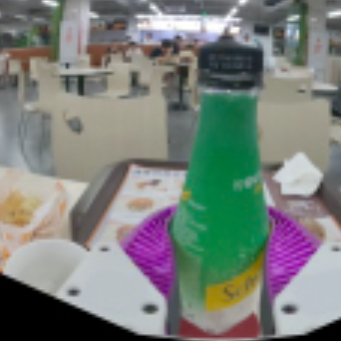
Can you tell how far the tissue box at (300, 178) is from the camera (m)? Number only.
0.447

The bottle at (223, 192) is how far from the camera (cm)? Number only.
9.4

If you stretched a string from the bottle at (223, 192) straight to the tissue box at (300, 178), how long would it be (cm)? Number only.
41.6

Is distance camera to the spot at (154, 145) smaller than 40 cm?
No.

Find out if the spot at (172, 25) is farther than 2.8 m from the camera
Yes.

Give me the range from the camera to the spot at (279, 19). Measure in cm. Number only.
586.3

